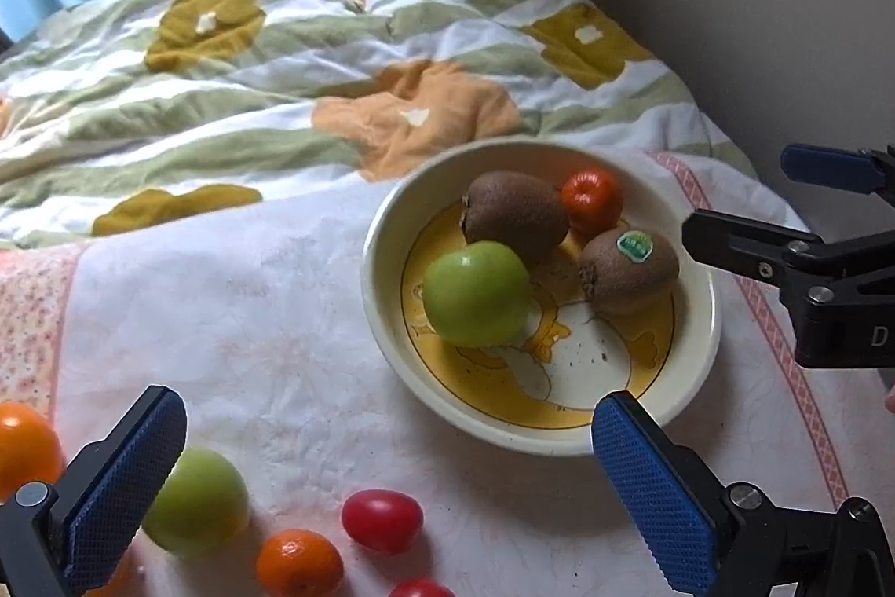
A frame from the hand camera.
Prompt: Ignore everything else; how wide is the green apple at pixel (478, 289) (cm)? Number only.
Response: 5.1

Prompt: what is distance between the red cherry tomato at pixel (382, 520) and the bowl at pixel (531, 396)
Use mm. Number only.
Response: 95

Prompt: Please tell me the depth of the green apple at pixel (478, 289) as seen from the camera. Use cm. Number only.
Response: 21.6

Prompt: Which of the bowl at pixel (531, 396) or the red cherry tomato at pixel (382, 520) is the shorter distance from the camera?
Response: red cherry tomato

